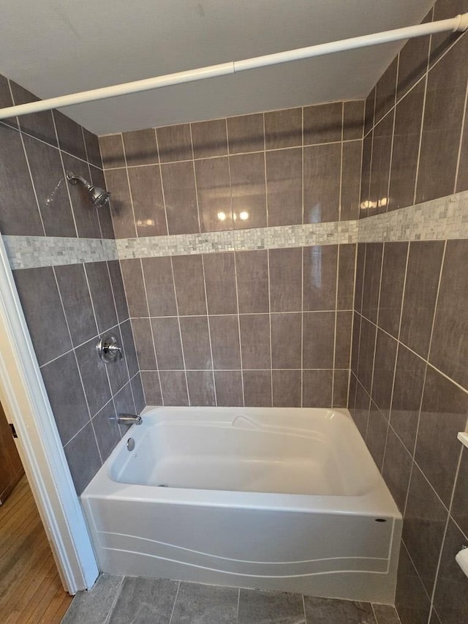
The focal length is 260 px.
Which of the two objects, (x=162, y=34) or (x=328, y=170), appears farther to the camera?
(x=328, y=170)

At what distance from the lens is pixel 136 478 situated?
1.58 metres

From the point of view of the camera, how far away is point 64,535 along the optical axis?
3.78 feet

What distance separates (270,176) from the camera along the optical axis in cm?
145

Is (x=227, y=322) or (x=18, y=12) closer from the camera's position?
(x=18, y=12)

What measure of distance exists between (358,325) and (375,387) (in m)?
0.37

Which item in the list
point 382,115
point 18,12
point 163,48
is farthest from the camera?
point 382,115

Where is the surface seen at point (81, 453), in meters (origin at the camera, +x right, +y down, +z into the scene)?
(-0.72, 0.67, 1.24)

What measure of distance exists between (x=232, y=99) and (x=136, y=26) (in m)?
0.54

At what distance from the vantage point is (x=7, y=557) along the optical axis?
141 centimetres

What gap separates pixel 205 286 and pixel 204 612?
156 cm

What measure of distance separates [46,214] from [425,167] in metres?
1.45

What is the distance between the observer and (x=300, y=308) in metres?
1.61

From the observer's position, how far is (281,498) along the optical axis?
113cm

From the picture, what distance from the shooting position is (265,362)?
172 cm

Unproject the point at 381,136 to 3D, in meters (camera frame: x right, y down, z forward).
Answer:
(0.65, -0.78, 1.16)

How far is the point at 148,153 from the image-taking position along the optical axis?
1517mm

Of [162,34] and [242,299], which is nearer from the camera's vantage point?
[162,34]

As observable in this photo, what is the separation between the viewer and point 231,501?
1.13 meters

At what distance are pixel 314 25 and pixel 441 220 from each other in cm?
78

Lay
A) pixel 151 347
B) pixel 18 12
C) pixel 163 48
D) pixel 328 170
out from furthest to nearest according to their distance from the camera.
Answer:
pixel 151 347 → pixel 328 170 → pixel 163 48 → pixel 18 12

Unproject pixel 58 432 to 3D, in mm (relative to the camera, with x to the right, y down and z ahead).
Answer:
(-740, 510, 1107)

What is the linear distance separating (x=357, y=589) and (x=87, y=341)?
5.45 feet
